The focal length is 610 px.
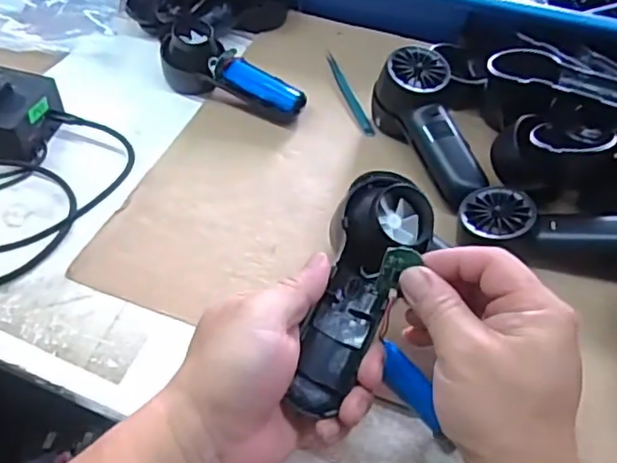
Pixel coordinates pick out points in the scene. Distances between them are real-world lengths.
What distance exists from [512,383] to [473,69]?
0.406m

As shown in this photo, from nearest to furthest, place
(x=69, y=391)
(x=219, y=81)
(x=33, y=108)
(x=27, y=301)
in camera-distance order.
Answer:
(x=69, y=391) < (x=27, y=301) < (x=33, y=108) < (x=219, y=81)

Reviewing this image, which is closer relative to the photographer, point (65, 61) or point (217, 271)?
point (217, 271)

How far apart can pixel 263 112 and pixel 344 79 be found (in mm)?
101

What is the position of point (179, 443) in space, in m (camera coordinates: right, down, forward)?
(-0.062, 0.103, 0.293)

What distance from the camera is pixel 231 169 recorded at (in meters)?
0.533

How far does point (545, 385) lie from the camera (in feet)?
0.959

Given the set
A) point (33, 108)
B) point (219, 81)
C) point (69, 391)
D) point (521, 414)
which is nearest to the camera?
point (521, 414)

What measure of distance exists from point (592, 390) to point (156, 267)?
323mm

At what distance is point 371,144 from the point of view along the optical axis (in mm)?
559

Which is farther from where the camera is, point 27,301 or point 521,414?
point 27,301

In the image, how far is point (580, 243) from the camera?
452mm

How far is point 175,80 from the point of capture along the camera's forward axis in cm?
58.5

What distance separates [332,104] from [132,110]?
19.4 centimetres

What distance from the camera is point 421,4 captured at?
653 millimetres

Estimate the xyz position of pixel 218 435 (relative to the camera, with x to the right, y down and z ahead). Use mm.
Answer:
(-45, 101, 301)

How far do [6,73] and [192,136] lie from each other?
0.550 ft

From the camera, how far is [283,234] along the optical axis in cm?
49.1

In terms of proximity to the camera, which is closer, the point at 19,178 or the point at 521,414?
the point at 521,414

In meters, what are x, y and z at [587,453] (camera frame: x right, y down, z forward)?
(0.177, 0.141, 0.385)

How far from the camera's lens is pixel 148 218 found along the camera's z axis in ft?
1.613

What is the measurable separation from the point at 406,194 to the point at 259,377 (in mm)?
144

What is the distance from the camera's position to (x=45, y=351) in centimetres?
41.4
